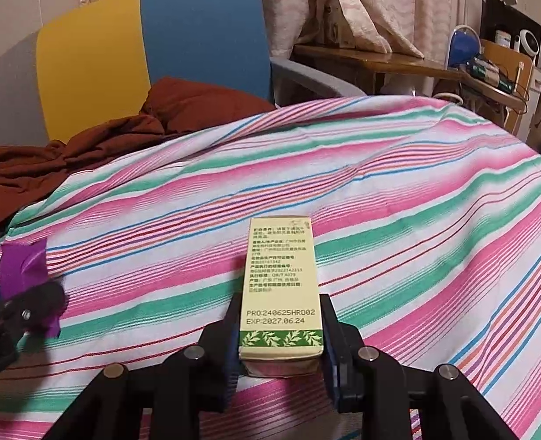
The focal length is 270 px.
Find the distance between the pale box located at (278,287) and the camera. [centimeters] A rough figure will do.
The pale box located at (278,287) sits about 11 cm away.
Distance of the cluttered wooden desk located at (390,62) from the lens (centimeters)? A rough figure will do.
The depth is 65 cm.
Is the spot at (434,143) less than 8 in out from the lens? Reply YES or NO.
NO.
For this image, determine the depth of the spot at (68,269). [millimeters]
158 mm, roughly.
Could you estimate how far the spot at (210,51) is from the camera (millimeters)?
I'd say 686 mm.
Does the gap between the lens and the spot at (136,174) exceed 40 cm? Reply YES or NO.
NO.
